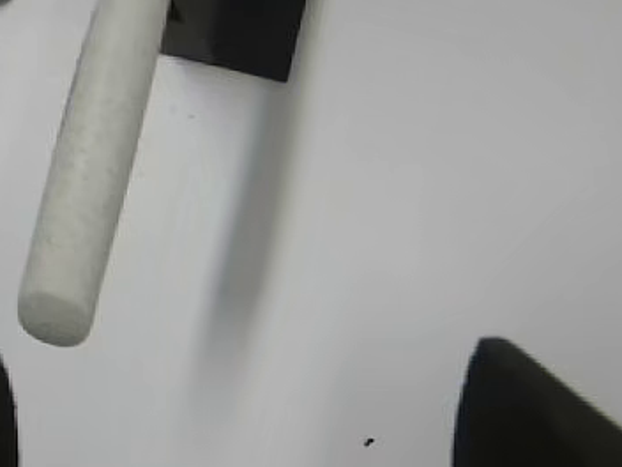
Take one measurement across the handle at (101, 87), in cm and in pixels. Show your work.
Real span ≈ 1.7 cm
Opposite edges: (75, 81), (147, 99)
Span in the image = √((147 - 75)² + (99 - 81)²) = 74 px
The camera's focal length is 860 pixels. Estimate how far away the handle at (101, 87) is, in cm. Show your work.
Depth = focal length · real span / span in the image = 860 · 1.7 / 74 = 19.8 cm
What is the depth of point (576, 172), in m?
0.343
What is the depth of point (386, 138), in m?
0.346
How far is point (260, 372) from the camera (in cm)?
35.2
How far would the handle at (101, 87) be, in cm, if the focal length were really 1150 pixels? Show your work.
Depth = focal length · real span / span in the image = 1150 · 1.7 / 74 = 26.4 cm
